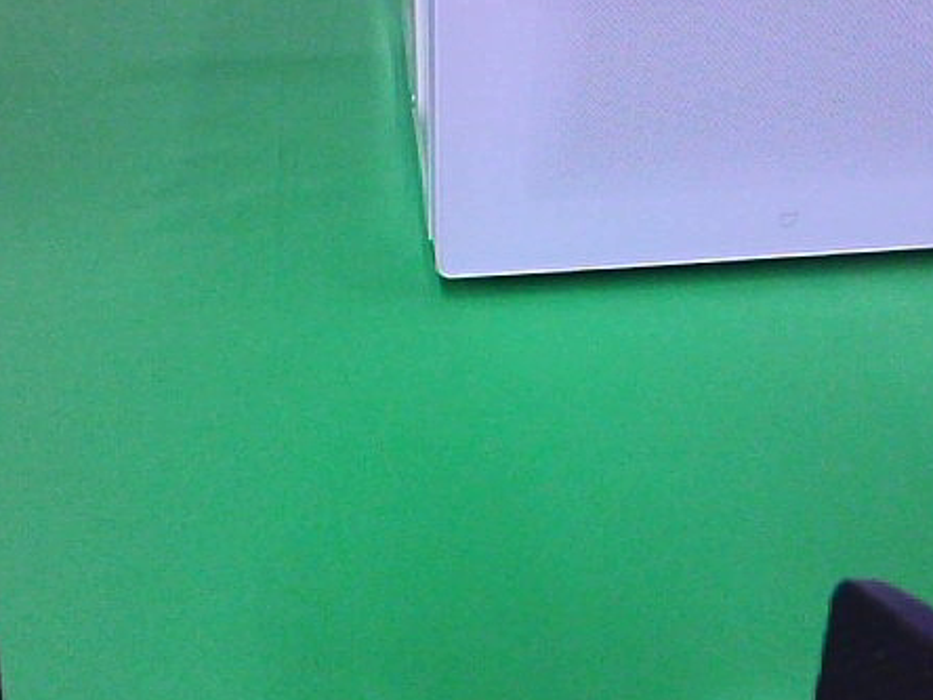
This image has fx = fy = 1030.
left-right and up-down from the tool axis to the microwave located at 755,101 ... 6.2 in right, then 1.1 in up
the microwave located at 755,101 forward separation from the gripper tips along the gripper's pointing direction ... 14.7 in
